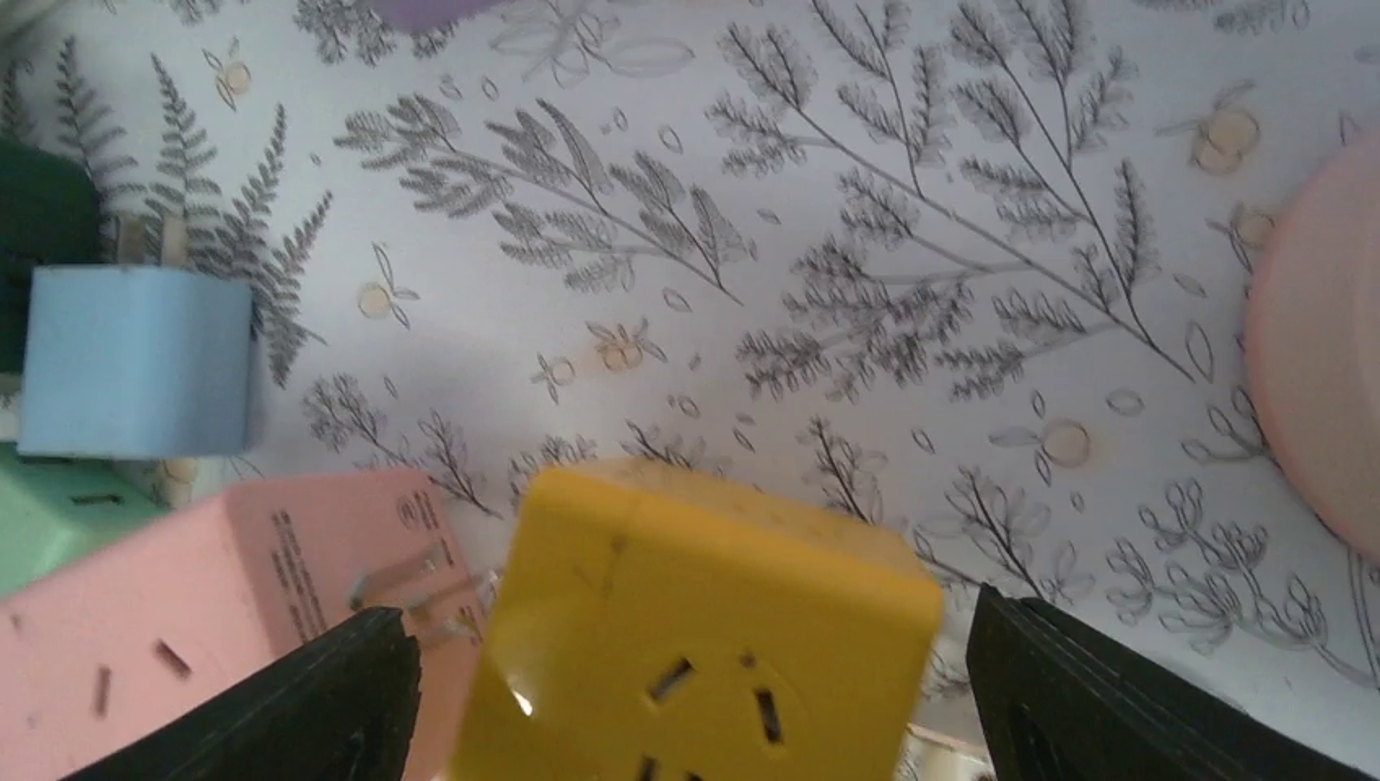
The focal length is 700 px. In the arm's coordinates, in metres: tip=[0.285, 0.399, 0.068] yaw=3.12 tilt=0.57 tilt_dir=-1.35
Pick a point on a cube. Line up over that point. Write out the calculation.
Cube: at (135, 358)
Going straight down, the gripper lands at: (707, 645)
Error right in the image: about -0.130 m
Error up in the image: about 0.047 m
Image right, in the arm's axes = (cos(yaw), sin(yaw)) = (cos(3.12), sin(3.12)) = (-1.000, 0.022)
Image up, in the arm's axes = (-sin(yaw), cos(yaw)) = (-0.022, -1.000)
Move = error right * image right + error up * image up = -0.130 * (-1.000, 0.022) + 0.047 * (-0.022, -1.000) = (0.129, -0.050) m
Goal = tip + move = (0.285, 0.399) + (0.129, -0.050) = (0.414, 0.349) m
Distance to move = sqrt(0.129^2 + (-0.050)^2) = 0.138 m
Lined up to begin with (within 0.02 m)? 0.138 >= 0.02, so no
